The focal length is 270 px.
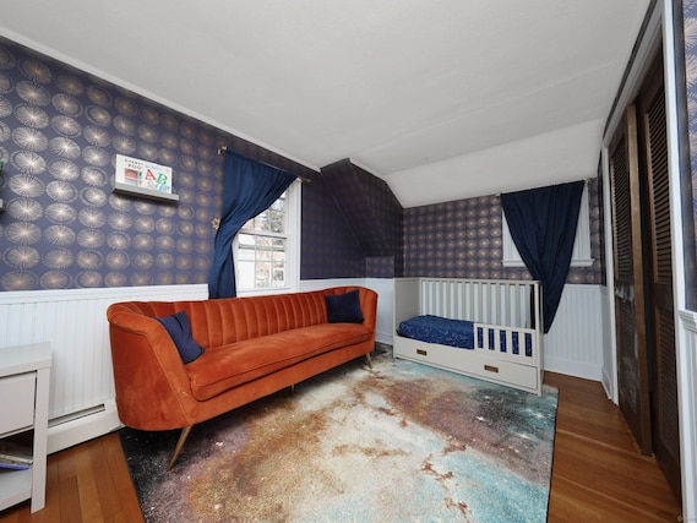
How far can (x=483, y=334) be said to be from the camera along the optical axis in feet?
8.81

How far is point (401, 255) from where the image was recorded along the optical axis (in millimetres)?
4156

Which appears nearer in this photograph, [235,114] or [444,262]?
[235,114]

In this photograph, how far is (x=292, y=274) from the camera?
10.4ft

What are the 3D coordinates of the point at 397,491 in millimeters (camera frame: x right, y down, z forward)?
(234, 1110, 1292)

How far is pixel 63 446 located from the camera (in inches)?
61.0

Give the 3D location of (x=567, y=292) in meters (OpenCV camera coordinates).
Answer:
(2.33, 0.33, 2.90)

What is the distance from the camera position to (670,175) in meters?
1.07

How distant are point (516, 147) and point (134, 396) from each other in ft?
12.2

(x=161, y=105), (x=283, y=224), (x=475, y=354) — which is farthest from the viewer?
(x=283, y=224)

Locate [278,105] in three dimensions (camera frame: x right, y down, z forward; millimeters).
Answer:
(-574, -1270, 2163)

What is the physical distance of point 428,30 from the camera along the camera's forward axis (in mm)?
1474

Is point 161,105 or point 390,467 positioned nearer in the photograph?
point 390,467

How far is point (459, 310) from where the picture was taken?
11.5ft

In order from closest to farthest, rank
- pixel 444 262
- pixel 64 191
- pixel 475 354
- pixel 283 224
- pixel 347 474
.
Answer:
1. pixel 347 474
2. pixel 64 191
3. pixel 475 354
4. pixel 283 224
5. pixel 444 262

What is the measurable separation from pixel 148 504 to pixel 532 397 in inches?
106

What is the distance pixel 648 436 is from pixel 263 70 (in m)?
3.24

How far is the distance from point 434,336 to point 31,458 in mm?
3017

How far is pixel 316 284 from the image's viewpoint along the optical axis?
135 inches

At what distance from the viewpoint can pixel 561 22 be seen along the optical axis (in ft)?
4.69

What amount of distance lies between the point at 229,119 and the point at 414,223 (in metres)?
2.78

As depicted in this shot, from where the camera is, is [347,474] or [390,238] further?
[390,238]

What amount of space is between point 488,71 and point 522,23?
1.13 feet
